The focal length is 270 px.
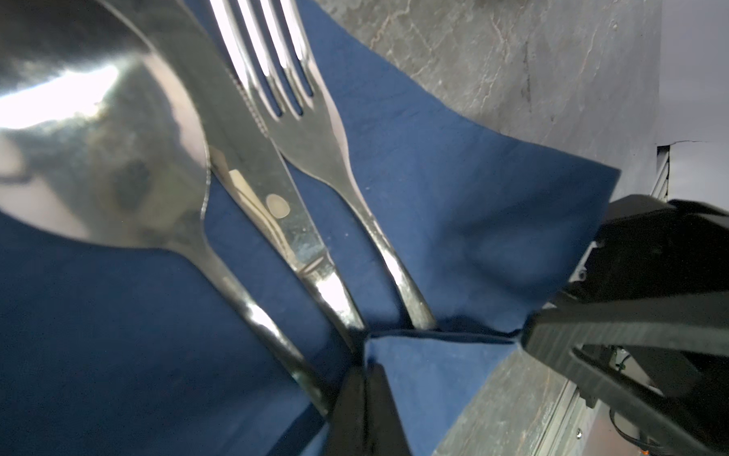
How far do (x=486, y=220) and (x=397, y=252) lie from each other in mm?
51

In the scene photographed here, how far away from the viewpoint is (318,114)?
0.081 m

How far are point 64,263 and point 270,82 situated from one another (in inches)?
2.28

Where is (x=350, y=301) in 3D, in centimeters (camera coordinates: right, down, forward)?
(-0.5, 2.3, 9.3)

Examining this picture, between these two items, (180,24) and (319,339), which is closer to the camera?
(180,24)

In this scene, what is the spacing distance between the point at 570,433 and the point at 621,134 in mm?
284

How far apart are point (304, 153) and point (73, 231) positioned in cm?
5.2

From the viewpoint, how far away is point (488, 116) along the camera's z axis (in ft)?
0.449

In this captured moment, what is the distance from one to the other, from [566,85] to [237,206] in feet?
0.735

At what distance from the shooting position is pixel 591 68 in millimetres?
212

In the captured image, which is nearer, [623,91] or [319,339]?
[319,339]

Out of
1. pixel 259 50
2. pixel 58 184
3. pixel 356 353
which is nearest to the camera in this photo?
pixel 58 184

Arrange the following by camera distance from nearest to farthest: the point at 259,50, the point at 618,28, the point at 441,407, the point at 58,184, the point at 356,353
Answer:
the point at 58,184, the point at 259,50, the point at 356,353, the point at 441,407, the point at 618,28

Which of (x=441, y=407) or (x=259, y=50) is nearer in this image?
(x=259, y=50)

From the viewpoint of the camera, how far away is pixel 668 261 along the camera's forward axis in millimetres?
126

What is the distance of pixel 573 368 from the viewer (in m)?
0.097

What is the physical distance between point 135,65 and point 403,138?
0.077 meters

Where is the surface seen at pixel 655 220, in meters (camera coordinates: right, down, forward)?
(0.131, -0.003, 0.125)

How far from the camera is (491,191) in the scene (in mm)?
128

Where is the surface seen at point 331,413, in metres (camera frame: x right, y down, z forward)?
(-0.011, 0.059, 0.093)

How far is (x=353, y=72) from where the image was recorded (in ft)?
0.285

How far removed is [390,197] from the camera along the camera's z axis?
3.95 inches

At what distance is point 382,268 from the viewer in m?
0.101
